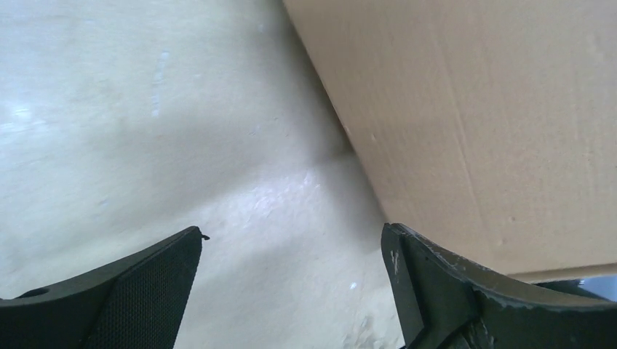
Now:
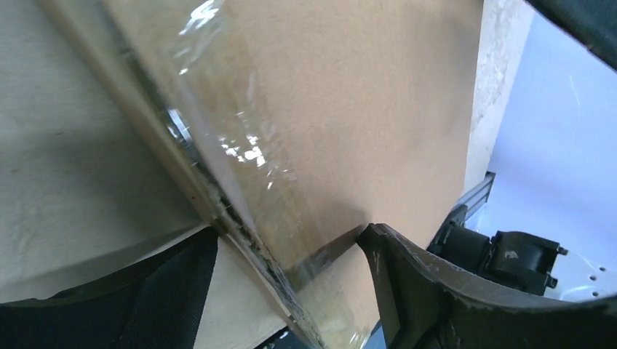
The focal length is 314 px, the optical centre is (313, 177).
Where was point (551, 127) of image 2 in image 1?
out of view
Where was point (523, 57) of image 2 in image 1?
out of view
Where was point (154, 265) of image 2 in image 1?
on the gripper
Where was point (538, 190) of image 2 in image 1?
out of view
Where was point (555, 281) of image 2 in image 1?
out of view
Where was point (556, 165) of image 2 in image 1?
out of view
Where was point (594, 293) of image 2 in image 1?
out of view
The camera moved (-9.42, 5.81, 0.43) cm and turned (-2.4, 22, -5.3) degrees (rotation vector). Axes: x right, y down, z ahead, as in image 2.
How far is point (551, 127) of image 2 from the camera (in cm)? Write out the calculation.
Same point in image 1: out of view, so can't triangulate
Depth ≈ 60.5 cm
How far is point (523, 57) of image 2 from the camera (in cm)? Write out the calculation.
Same point in image 1: out of view, so can't triangulate
Depth ≈ 61.0 cm
